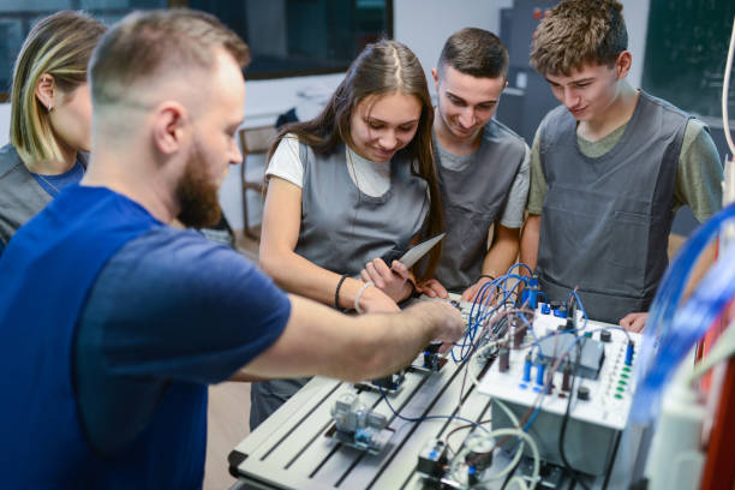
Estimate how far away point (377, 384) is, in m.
1.171
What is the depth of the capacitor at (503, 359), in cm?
98.0
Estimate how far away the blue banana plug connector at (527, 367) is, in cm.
95.9
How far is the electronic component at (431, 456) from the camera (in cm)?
93.2
